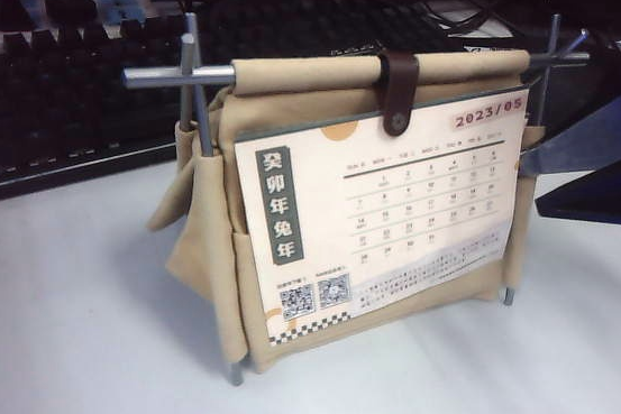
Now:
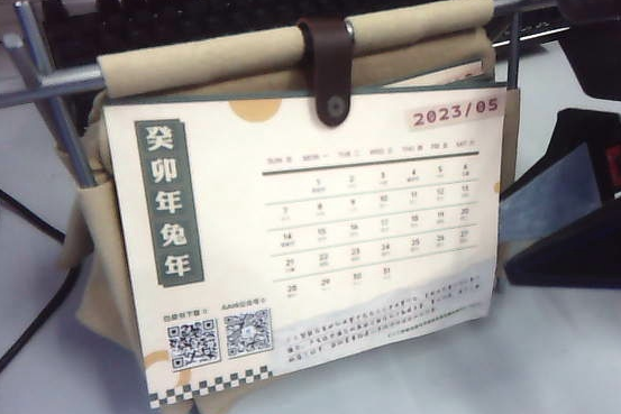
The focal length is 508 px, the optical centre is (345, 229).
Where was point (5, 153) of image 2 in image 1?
out of view
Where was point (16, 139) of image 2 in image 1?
out of view
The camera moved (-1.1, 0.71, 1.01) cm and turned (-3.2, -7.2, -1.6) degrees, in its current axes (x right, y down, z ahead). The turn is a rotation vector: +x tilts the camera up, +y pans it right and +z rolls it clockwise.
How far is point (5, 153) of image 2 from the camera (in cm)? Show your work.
In image 1: out of view, so can't triangulate
Depth ~ 33.7 cm
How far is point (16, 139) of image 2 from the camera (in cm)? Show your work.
In image 1: out of view, so can't triangulate
Depth ~ 34.6 cm
